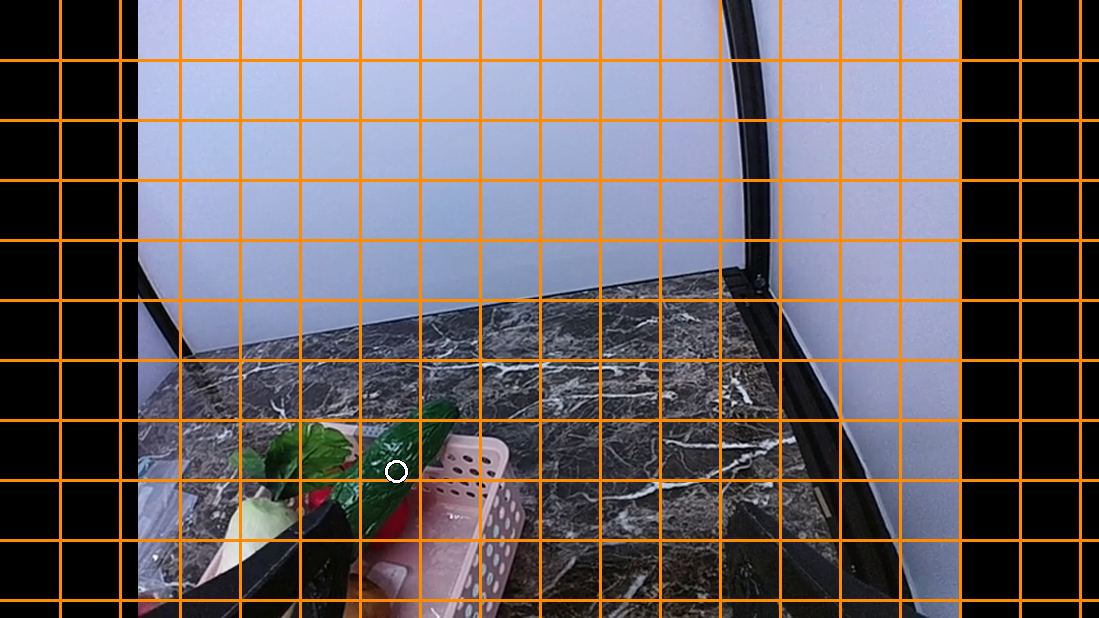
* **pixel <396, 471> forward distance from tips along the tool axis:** 0.14m
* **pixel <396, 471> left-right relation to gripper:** left
